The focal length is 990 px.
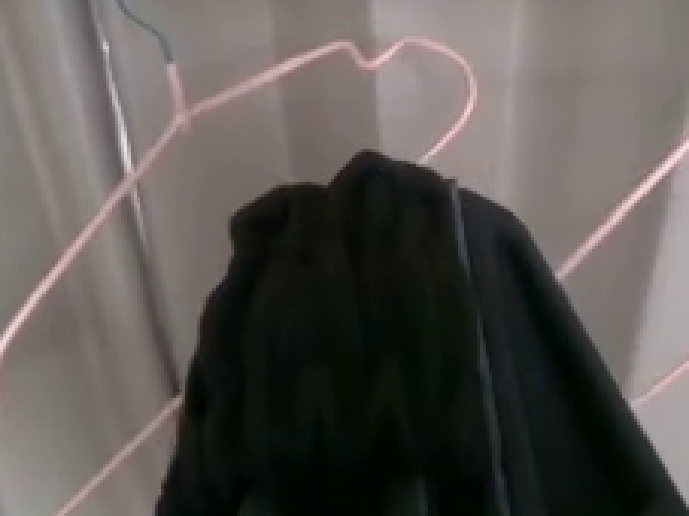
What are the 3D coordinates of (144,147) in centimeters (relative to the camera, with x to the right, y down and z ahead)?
(-14.6, -8.1, 72.7)

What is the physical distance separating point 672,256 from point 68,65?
47.2 centimetres

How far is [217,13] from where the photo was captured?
68.3 cm

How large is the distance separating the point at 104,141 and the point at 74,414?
1.267 ft

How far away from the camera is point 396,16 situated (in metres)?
0.662

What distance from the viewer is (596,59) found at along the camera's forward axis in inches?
26.93

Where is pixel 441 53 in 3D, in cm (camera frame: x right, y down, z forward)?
(6.8, -14.2, 68.6)

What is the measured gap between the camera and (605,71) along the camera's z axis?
68.8 cm

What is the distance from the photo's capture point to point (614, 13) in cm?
65.7

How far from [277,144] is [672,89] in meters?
0.291

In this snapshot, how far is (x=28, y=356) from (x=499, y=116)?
50.4 cm

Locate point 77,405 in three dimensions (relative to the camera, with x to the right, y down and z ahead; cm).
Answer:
(-26.9, 14.9, 99.8)

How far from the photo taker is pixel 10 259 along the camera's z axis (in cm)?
86.8

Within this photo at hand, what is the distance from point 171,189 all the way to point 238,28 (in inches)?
5.41

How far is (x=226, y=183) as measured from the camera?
768mm

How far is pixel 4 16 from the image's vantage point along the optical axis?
0.697m

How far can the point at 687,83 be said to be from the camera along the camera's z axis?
672 mm
